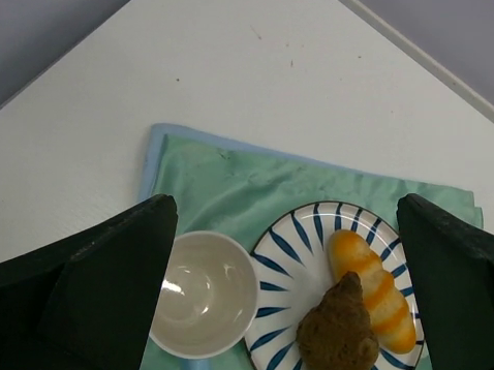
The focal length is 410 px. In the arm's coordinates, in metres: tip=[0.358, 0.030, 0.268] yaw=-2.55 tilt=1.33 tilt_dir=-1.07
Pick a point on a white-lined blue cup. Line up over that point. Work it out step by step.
White-lined blue cup: pixel (209, 296)
Where the gripper would land: (200, 276)
Gap right in the picture ≈ 0.009 m
Gap up in the picture ≈ -0.016 m
Picture right, in the arm's axes = (cos(yaw), sin(yaw)) = (cos(-2.55), sin(-2.55)) = (-0.830, -0.558)
Picture up, in the arm's axes = (-sin(yaw), cos(yaw)) = (0.558, -0.830)
Move = gap right × picture right + gap up × picture up = 0.009 × (-0.830, -0.558) + (-0.016) × (0.558, -0.830) = (-0.016, 0.008) m
Goal = tip + move = (0.358, 0.030) + (-0.016, 0.008) = (0.342, 0.038) m
Length of the move = √((-0.016)² + 0.008²) = 0.018 m
Lined up already (within 0.02 m)? 0.018 < 0.02, so yes
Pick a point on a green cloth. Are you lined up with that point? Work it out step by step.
Green cloth: pixel (229, 192)
Where the gripper would land: (200, 276)
Gap right in the picture ≈ 0.024 m
Gap up in the picture ≈ 0.083 m
Picture right, in the arm's axes = (cos(yaw), sin(yaw)) = (cos(-2.55), sin(-2.55)) = (-0.830, -0.558)
Picture up, in the arm's axes = (-sin(yaw), cos(yaw)) = (0.558, -0.830)
Move = gap right × picture right + gap up × picture up = 0.024 × (-0.830, -0.558) + 0.083 × (0.558, -0.830) = (0.026, -0.082) m
Goal = tip + move = (0.358, 0.030) + (0.026, -0.082) = (0.384, -0.052) m
Length of the move = √(0.026² + (-0.082)²) = 0.086 m
Lined up (within 0.02 m)? 0.086 ≥ 0.02, so no
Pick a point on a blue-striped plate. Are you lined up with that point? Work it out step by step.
Blue-striped plate: pixel (291, 263)
Where the gripper would land: (200, 276)
Gap right in the picture ≈ 0.090 m
Gap up in the picture ≈ 0.020 m
Picture right, in the arm's axes = (cos(yaw), sin(yaw)) = (cos(-2.55), sin(-2.55)) = (-0.830, -0.558)
Picture up, in the arm's axes = (-sin(yaw), cos(yaw)) = (0.558, -0.830)
Move = gap right × picture right + gap up × picture up = 0.090 × (-0.830, -0.558) + 0.020 × (0.558, -0.830) = (-0.064, -0.067) m
Goal = tip + move = (0.358, 0.030) + (-0.064, -0.067) = (0.294, -0.037) m
Length of the move = √((-0.064)² + (-0.067)²) = 0.093 m
Lined up (within 0.02 m)? 0.093 ≥ 0.02, so no
